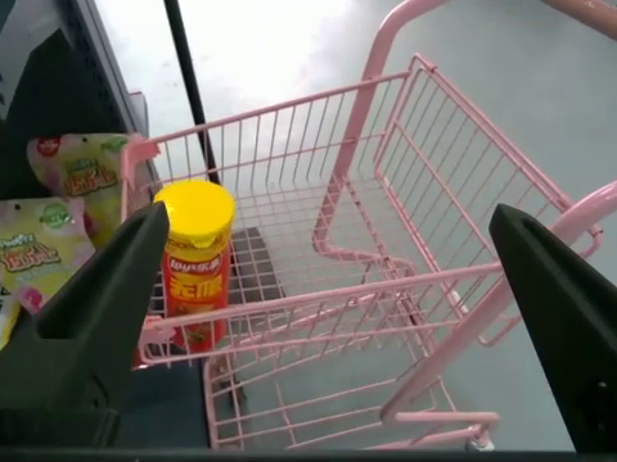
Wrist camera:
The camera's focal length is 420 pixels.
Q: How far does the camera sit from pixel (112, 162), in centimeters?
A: About 64.1 cm from the camera.
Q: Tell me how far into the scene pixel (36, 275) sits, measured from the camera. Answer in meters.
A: 0.572 m from the camera.
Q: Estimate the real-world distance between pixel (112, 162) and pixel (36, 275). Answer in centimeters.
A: roughly 19.2 cm
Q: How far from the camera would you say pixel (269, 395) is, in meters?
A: It's about 1.034 m away.
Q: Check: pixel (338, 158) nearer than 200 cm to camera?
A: yes
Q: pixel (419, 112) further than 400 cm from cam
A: no
